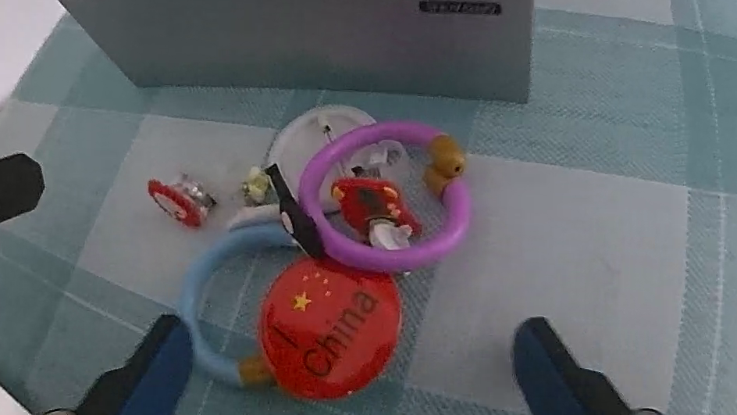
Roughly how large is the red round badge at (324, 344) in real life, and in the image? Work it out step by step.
Physical size ~ 3.6 cm
Edge pixels: (312, 400), (342, 268)
Size in the image = sqrt((342 - 312)**2 + (400 - 268)**2) = 135 px
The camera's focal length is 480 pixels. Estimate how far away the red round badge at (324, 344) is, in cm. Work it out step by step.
Distance from the camera = focal length * physical size / size in the image = 480 * 3.6 / 135 = 12.8 cm
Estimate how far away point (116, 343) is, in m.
0.15
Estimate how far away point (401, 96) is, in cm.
17.0
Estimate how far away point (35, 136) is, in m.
0.23
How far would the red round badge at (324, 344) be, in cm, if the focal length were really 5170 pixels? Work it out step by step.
Distance from the camera = focal length * physical size / size in the image = 5170 * 3.6 / 135 = 137.9 cm
